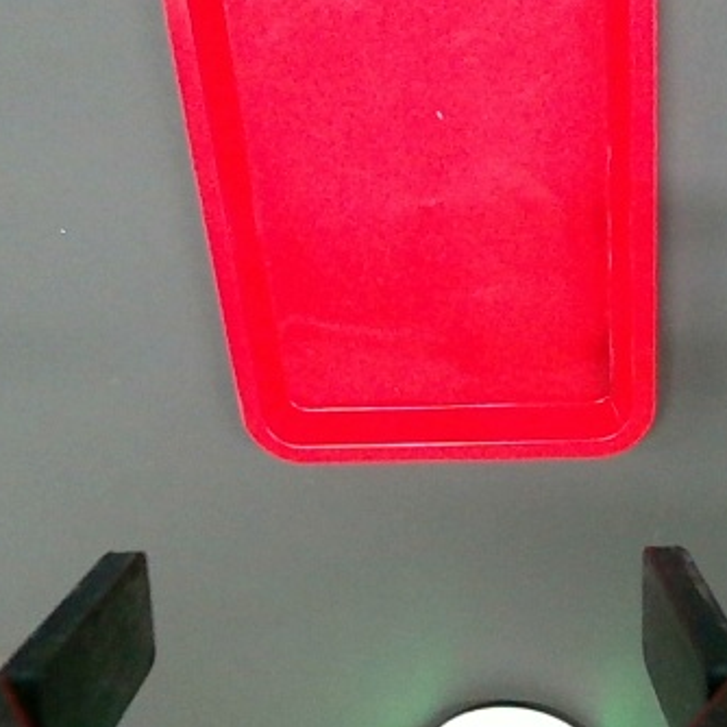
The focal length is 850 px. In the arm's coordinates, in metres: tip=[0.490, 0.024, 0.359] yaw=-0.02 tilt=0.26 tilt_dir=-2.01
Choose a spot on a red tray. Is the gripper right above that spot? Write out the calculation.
Red tray: at (414, 434)
Going straight down, the gripper lands at: (499, 192)
Gap right in the image: about -0.058 m
Gap up in the image: about -0.163 m
Image right, in the arm's axes = (cos(yaw), sin(yaw)) = (cos(-0.02), sin(-0.02)) = (1.000, -0.020)
Image up, in the arm's axes = (-sin(yaw), cos(yaw)) = (0.020, 1.000)
Move = gap right * image right + gap up * image up = -0.058 * (1.000, -0.020) + (-0.163) * (0.020, 1.000) = (-0.061, -0.162) m
New position = tip + move = (0.490, 0.024) + (-0.061, -0.162) = (0.429, -0.138) m
Length of the move = sqrt((-0.061)^2 + (-0.162)^2) = 0.173 m
Lined up (within 0.02 m)? 0.173 >= 0.02, so no
